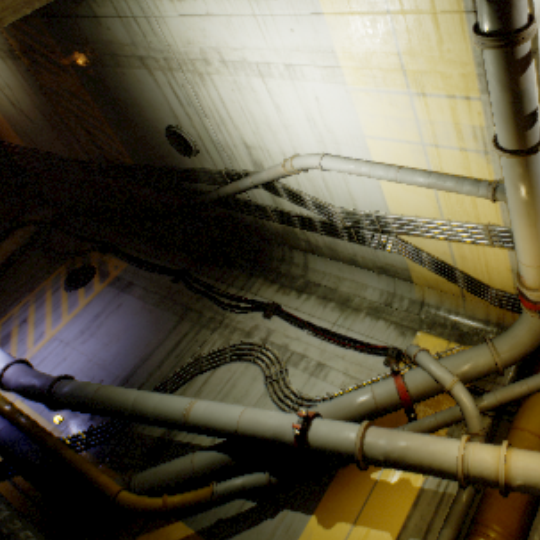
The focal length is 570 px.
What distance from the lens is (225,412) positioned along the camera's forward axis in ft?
31.7

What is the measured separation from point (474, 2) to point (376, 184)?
393cm

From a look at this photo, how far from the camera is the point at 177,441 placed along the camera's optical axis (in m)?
11.3

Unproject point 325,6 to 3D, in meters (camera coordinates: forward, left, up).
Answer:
(7.07, -0.71, 3.49)

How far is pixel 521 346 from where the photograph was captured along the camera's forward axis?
8.68m

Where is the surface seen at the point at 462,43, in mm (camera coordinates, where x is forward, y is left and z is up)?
(6155, -2266, 2675)

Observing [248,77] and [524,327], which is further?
[248,77]

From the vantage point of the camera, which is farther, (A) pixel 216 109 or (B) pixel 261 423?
(A) pixel 216 109

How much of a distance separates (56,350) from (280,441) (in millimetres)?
7207

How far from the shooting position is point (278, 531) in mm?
9382

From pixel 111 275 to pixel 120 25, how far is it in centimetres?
682

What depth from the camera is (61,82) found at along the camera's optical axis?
45.6ft

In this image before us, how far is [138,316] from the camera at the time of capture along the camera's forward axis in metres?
14.0

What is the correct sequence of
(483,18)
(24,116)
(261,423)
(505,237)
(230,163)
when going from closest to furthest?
(483,18)
(505,237)
(261,423)
(230,163)
(24,116)

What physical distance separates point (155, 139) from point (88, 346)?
4787mm

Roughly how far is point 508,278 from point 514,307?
59 centimetres

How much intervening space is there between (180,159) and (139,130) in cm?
118

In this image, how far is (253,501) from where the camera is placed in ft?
32.4

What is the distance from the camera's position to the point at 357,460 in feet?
27.3

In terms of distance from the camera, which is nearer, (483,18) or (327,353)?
(483,18)

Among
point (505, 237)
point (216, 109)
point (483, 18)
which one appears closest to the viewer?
point (483, 18)

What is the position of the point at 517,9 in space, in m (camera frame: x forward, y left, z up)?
(4.98, -2.43, 2.56)

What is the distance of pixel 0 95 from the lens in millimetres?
16963
